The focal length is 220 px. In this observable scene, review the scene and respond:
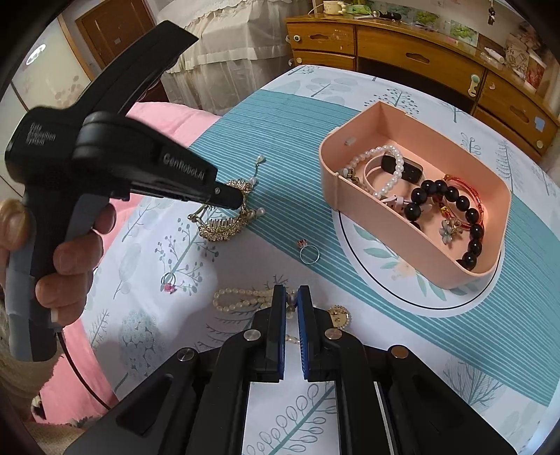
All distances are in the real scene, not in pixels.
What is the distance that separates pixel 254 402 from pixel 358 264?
145 millimetres

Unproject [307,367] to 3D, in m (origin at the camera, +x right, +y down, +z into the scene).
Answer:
(0.007, 0.047, 0.070)

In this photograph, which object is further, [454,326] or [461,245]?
[461,245]

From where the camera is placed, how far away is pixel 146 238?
0.23 meters

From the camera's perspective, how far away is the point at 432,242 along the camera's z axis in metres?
0.12

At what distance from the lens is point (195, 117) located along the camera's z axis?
57.8cm

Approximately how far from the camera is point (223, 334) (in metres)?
0.17

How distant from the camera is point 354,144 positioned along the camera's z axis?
7.83 inches

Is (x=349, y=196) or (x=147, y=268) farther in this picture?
(x=147, y=268)

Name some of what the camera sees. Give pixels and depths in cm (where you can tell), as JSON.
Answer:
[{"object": "red stone", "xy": [308, 250], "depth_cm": 18.4}, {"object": "gold hair comb", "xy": [224, 217], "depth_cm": 21.4}, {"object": "pink stone", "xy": [169, 282], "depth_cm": 19.4}, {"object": "red bangle", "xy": [469, 196]}, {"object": "black bead bracelet", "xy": [452, 210]}, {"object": "pearl strand", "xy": [242, 299]}]

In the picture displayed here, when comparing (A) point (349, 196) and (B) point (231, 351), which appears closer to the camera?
(B) point (231, 351)

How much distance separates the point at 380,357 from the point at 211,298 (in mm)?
154

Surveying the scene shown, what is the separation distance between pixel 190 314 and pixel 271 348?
13.5cm

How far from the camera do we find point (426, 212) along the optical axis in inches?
6.67

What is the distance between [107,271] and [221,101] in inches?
56.25

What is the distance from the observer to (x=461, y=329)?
0.13 m

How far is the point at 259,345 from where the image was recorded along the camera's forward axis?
0.08 m

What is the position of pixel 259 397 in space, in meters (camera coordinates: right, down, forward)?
(-0.024, 0.126, 0.137)
